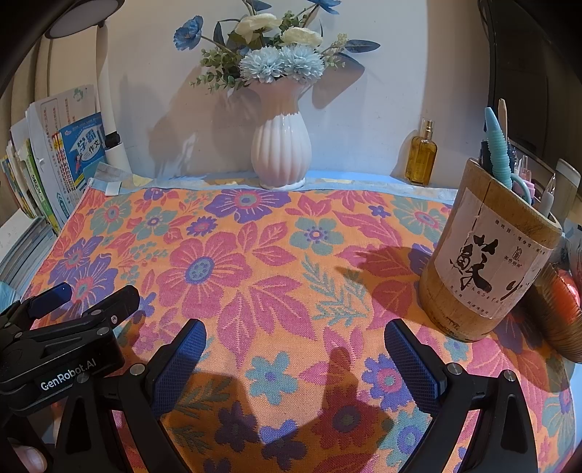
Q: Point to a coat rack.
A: I'd need a view that shows the coat rack, and this one doesn't.
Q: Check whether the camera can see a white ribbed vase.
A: yes
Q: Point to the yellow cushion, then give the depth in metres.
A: I'd need a view that shows the yellow cushion, and this one doesn't.
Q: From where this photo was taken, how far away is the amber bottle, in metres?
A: Somewhere near 0.350m.
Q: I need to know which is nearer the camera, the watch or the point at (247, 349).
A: I can't see the watch here.
